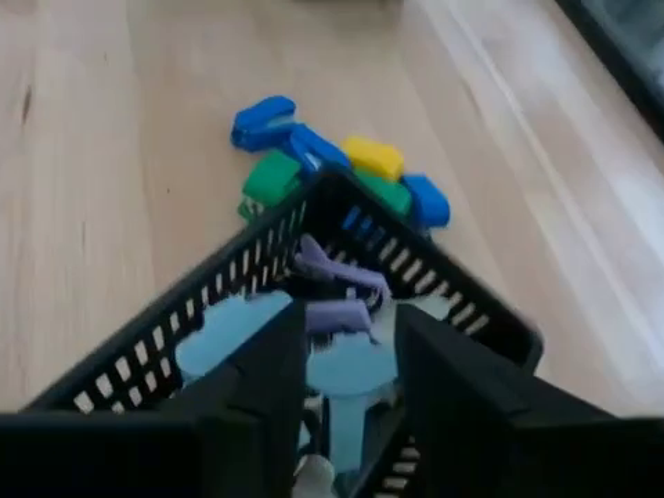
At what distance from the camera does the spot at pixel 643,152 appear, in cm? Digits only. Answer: 39.1
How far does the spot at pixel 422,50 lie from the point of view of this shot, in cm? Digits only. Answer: 35.4
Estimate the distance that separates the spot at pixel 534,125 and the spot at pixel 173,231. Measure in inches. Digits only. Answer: 11.4
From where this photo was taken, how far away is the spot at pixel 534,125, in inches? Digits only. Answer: 14.0
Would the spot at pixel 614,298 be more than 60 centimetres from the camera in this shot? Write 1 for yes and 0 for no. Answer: 0
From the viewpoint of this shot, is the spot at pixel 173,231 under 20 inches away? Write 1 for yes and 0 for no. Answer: 1
